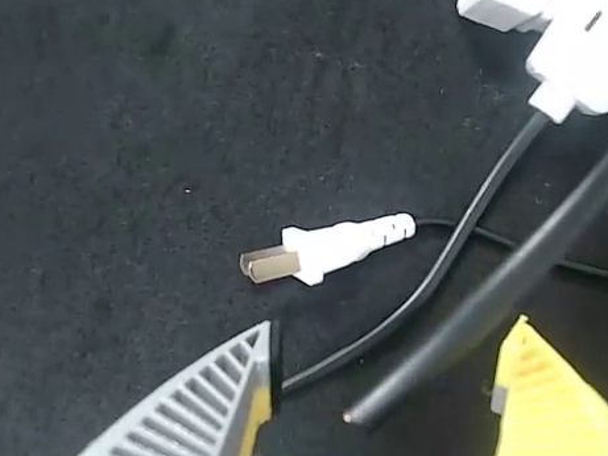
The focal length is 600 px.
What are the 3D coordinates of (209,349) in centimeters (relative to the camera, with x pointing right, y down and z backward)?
(-2.8, 3.6, -17.8)

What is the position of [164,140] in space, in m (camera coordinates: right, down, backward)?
(-0.044, -0.028, -0.192)

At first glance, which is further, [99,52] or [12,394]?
[99,52]

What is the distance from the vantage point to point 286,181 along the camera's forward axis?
190 millimetres

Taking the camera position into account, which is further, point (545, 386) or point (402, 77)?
point (402, 77)

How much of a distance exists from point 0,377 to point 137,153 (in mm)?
78

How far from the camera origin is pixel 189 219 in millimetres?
187

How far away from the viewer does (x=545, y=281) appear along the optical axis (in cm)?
18.6

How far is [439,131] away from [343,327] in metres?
0.071

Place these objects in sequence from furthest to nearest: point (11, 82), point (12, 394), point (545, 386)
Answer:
point (11, 82) > point (12, 394) > point (545, 386)

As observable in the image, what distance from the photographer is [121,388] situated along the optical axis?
0.175 m

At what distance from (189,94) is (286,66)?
33 millimetres

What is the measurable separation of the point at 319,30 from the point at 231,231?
7.4cm

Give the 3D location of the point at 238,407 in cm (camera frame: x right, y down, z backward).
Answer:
(-1.1, 3.1, -10.3)

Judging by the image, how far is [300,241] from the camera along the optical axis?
0.174 m

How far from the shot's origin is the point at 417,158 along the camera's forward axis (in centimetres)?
19.3

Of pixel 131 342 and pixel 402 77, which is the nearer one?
pixel 131 342

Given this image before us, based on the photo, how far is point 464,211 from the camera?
19.0 centimetres

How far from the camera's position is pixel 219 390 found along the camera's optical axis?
0.109m

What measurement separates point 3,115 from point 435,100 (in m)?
0.138

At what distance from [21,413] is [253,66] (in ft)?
0.417

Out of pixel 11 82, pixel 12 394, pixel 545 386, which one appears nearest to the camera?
pixel 545 386

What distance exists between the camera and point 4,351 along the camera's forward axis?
6.94 inches
